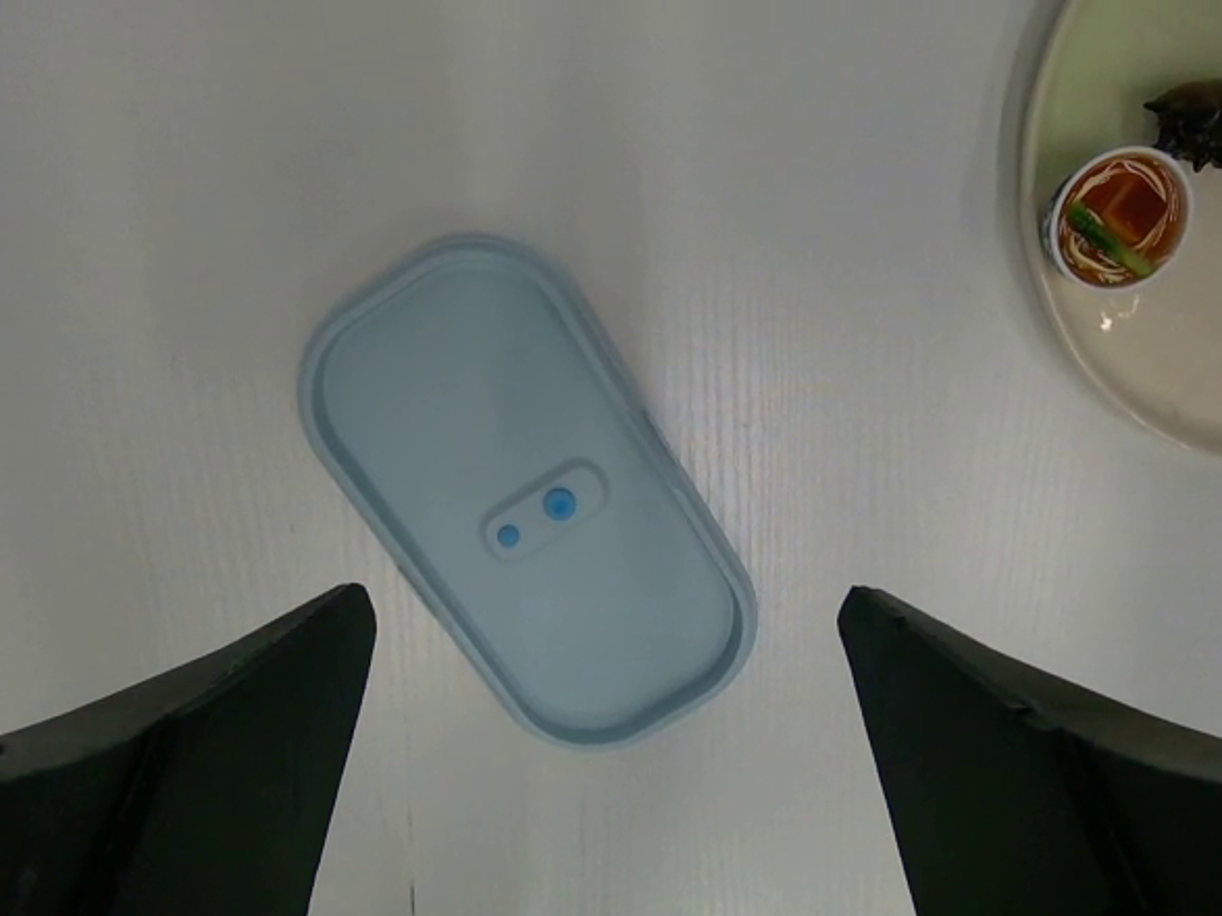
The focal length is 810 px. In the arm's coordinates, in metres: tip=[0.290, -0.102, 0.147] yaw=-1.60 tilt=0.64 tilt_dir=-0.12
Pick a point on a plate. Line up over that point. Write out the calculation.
Plate: at (1187, 352)
Spot straight below the gripper: (590, 474)
Error right in the image ≈ 0.209 m
Error up in the image ≈ 0.045 m
Image right, in the arm's axes = (cos(yaw), sin(yaw)) = (cos(-1.60), sin(-1.60)) = (-0.029, -1.000)
Image up, in the arm's axes = (-sin(yaw), cos(yaw)) = (1.000, -0.029)
Move = error right × image right + error up × image up = 0.209 × (-0.029, -1.000) + 0.045 × (1.000, -0.029) = (0.039, -0.210) m
Target = tip + move = (0.290, -0.102) + (0.039, -0.210) = (0.329, -0.312) m
Length of the move = √(0.039² + (-0.210)²) = 0.214 m
Lined up to begin with (within 0.02 m)? 0.214 ≥ 0.02, so no
